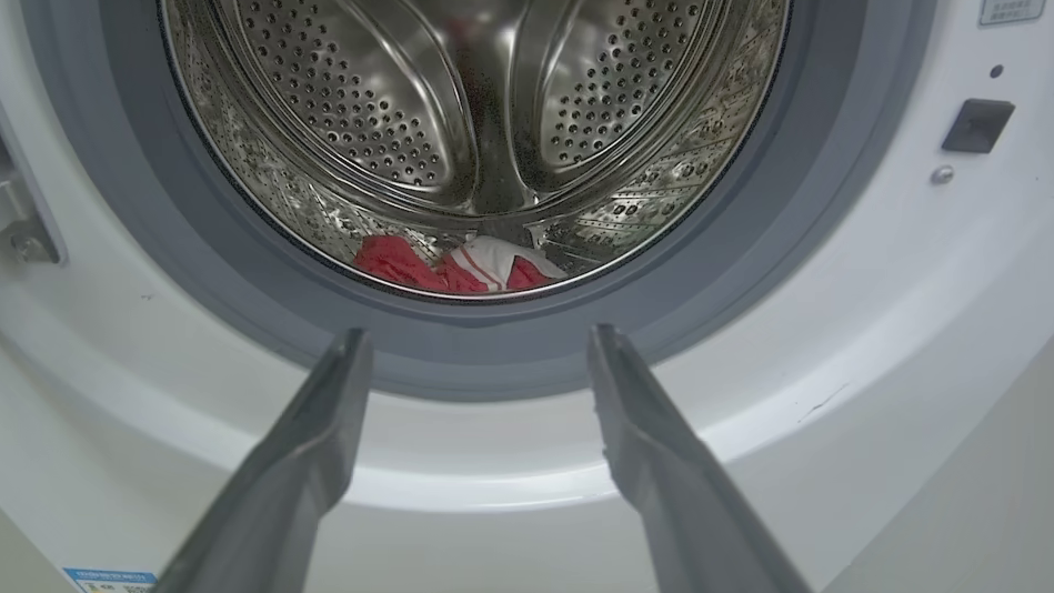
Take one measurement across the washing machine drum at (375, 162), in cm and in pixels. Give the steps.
Physical span ≈ 33.3 cm
Endpoints: (83, 162), (875, 162)
Span in pixels = 875 - 83 = 792 px
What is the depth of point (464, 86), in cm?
57.0
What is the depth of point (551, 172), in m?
0.633
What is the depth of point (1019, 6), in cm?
19.2
